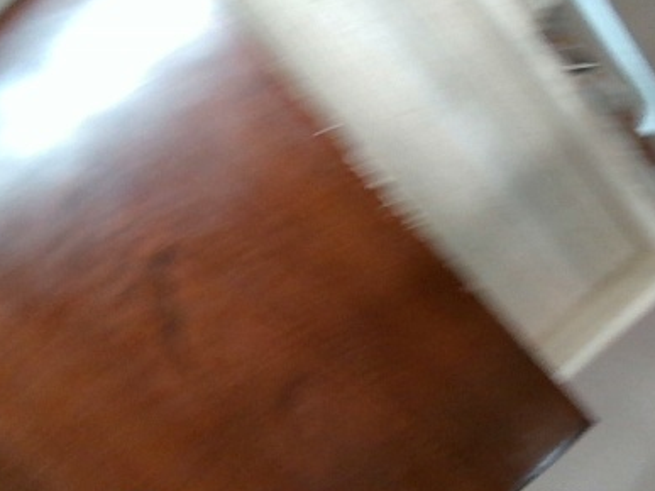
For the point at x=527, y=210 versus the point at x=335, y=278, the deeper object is the point at x=527, y=210.
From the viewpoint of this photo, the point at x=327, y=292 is 32.3 centimeters away.
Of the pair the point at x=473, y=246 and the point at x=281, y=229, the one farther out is the point at x=473, y=246.
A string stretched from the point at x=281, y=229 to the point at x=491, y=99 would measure 17.0 centimeters.
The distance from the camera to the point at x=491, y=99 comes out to 39.9 centimeters.
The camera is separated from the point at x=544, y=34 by 33.9 centimeters.
